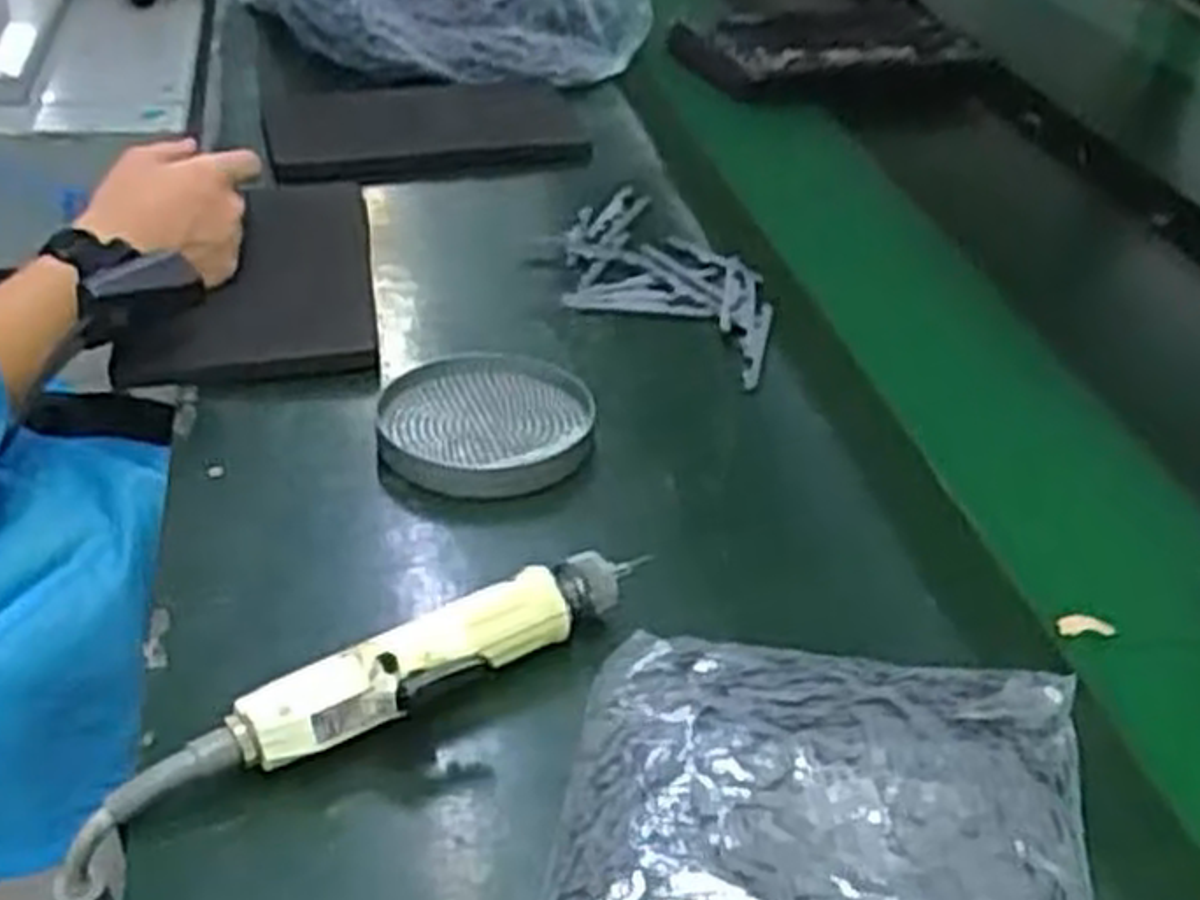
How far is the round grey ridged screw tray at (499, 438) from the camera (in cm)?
69.7
